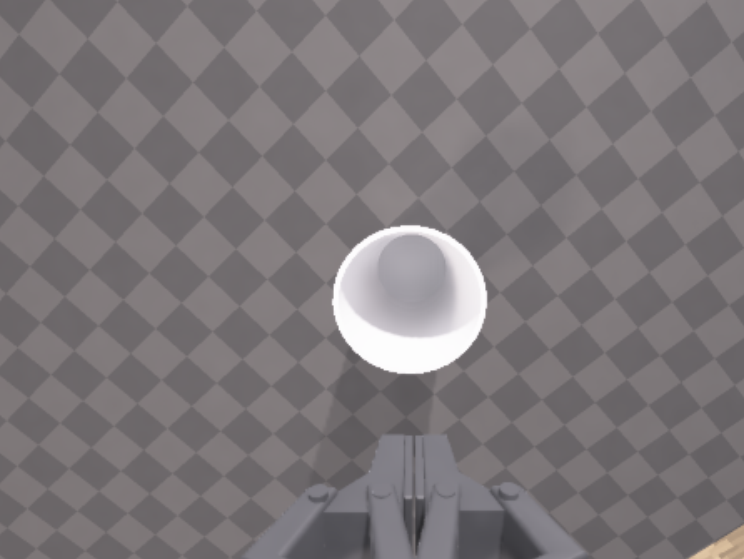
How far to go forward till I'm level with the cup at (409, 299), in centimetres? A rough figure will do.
23 cm
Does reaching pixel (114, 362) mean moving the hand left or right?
left
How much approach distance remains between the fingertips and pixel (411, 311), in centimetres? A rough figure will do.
21 cm
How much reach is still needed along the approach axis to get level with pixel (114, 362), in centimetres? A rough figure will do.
24 cm
